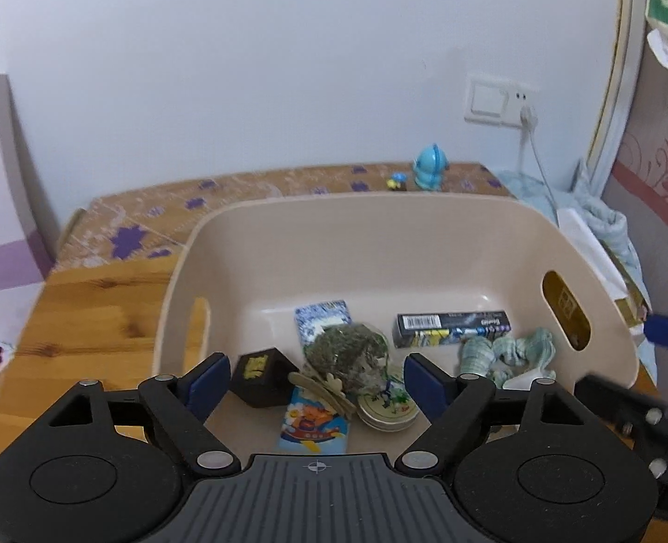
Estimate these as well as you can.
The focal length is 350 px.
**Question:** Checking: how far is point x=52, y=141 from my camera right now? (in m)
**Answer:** 0.412 m from the camera.

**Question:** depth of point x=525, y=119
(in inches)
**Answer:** I'd say 21.7 in.

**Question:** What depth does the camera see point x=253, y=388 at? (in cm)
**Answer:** Approximately 23.6 cm.

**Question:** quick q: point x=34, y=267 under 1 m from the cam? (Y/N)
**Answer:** Y

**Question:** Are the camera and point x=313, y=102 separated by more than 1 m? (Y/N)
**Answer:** N

